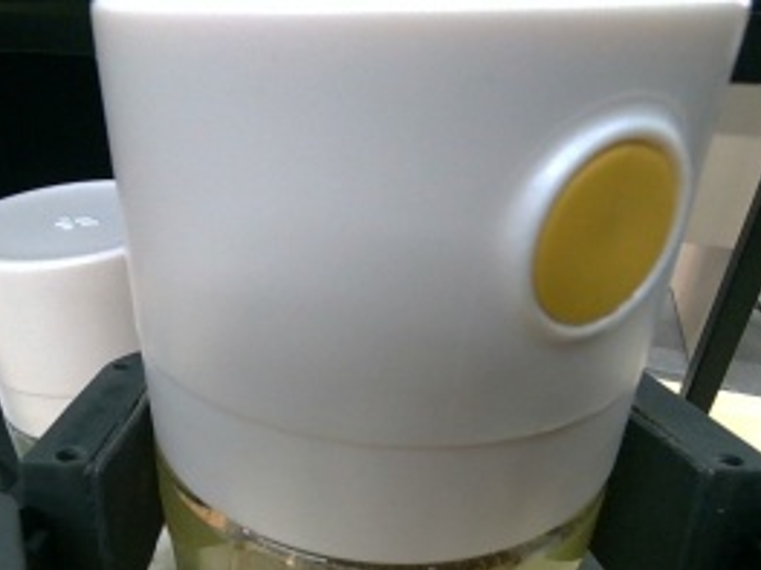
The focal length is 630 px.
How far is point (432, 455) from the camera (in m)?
0.048
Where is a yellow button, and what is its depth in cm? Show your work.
Position in the image: (603, 238)
Opposite edges: (561, 320), (649, 144)
Apparent span = √((649 - 561)² + (320 - 144)²) = 197 px
Real span ≈ 1.2 cm
Depth = focal length · real span / apparent span = 630 · 1.2 / 197 = 3.8 cm
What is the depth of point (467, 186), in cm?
3.6
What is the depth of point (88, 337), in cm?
14.0
